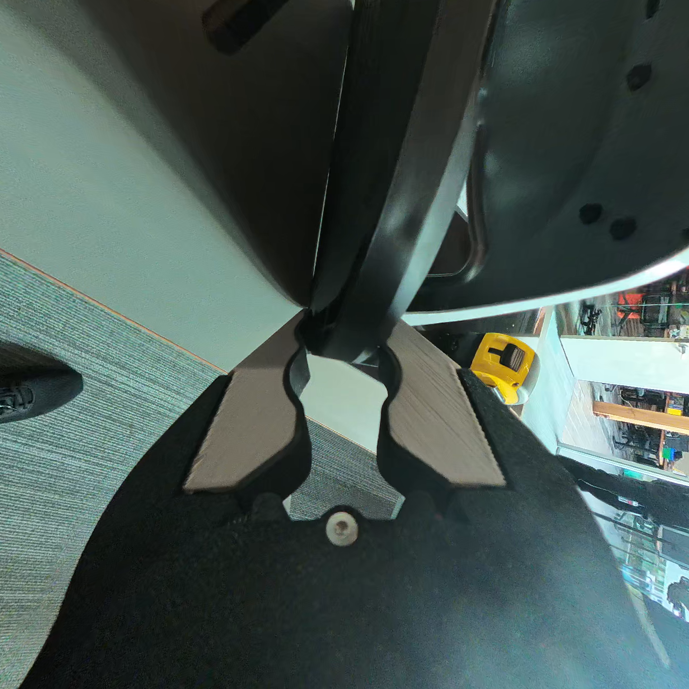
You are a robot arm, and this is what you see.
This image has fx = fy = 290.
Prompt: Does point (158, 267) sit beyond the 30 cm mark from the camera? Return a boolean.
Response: False

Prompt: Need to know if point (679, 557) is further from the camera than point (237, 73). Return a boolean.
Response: True

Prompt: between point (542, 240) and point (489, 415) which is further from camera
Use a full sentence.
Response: Comparing how far point (542, 240) and point (489, 415) are from the camera, the farther is point (542, 240).

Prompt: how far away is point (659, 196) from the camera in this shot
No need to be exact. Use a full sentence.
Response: The distance between the camera and point (659, 196) comes out to 8 cm.

